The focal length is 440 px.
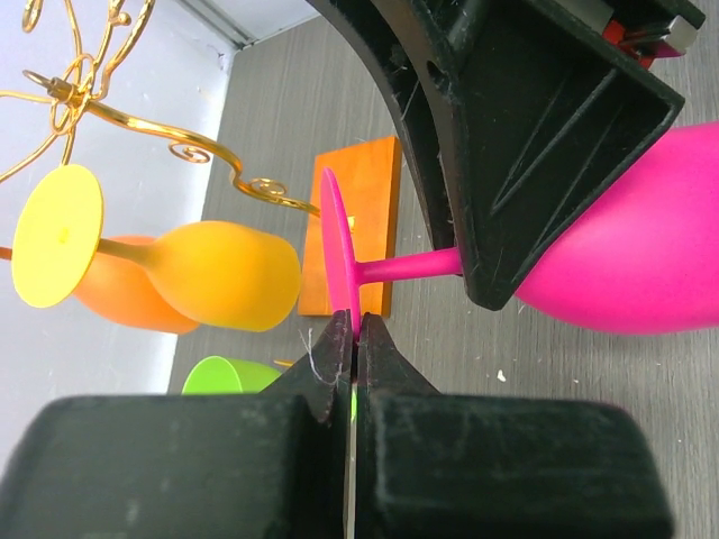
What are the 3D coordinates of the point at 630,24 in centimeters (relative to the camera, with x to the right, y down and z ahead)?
(7.2, -6.6, 11.6)

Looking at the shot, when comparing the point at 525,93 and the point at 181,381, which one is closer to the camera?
the point at 525,93

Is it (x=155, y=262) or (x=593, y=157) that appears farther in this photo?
(x=155, y=262)

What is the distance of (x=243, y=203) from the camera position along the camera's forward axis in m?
0.68

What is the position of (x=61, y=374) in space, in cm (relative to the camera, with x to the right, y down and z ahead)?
(-40.0, 13.8, 58.2)

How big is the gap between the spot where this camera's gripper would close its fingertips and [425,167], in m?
0.06

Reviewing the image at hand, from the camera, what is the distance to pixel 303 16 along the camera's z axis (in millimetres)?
711

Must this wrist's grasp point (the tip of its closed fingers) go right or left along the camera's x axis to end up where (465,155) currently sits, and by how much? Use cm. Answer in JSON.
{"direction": "right", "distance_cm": 3.1}

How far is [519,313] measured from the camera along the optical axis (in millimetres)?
405

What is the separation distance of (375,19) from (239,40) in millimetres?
804

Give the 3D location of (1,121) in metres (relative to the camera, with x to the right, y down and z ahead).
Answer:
(-0.442, -0.185, 0.537)

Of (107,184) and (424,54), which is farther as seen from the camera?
(107,184)

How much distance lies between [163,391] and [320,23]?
24.44 inches

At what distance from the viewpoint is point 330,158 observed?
0.56 metres

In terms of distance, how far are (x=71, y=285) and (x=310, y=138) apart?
46.2 centimetres

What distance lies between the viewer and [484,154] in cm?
12.2

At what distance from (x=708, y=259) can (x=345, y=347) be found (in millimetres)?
105

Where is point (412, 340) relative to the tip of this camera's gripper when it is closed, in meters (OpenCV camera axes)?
(0.058, 0.055, 0.310)

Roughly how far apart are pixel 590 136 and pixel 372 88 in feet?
1.64

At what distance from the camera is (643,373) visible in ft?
1.12

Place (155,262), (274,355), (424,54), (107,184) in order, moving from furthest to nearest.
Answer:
(107,184)
(274,355)
(155,262)
(424,54)

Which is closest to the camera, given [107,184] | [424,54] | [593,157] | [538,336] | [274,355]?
[424,54]

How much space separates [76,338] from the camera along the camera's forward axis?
0.60 metres

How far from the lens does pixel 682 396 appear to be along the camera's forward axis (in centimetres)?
32.4

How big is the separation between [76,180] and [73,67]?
13.1 centimetres

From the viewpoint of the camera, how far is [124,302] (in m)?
0.34

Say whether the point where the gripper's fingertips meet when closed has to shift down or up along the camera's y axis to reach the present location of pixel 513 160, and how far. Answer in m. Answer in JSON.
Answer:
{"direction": "up", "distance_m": 0.049}
